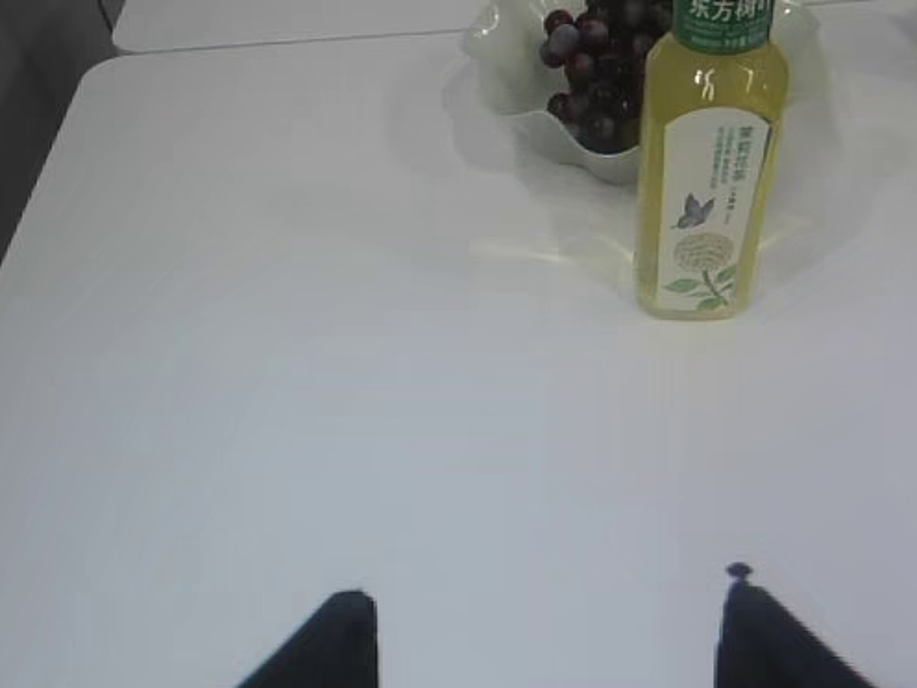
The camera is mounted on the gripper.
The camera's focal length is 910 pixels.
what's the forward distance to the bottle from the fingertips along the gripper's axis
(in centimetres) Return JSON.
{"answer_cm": 31.7}
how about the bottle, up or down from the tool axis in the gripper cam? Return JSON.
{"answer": "up"}
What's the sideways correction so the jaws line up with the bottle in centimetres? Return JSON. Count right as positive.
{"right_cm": 7.7}
